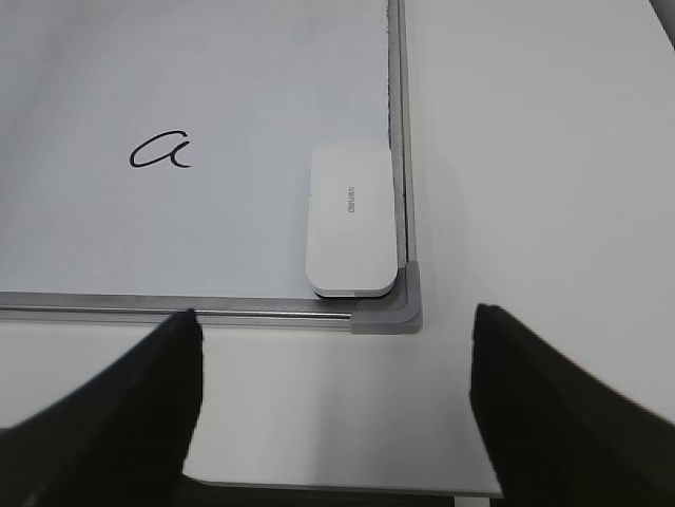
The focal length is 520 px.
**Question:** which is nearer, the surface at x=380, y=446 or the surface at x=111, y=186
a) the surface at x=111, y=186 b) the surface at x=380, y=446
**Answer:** b

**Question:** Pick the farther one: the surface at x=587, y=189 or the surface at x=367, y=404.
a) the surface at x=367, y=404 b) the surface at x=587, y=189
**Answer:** b

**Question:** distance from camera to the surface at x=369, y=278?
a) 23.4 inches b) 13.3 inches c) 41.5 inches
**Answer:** b

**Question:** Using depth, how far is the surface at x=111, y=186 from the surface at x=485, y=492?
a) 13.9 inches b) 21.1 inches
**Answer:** a

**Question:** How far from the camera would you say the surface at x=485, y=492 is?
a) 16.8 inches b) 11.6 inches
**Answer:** b

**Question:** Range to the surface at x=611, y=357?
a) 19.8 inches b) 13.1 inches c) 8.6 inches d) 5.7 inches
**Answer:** b

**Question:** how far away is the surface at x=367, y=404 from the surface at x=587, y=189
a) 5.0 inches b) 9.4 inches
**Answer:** b

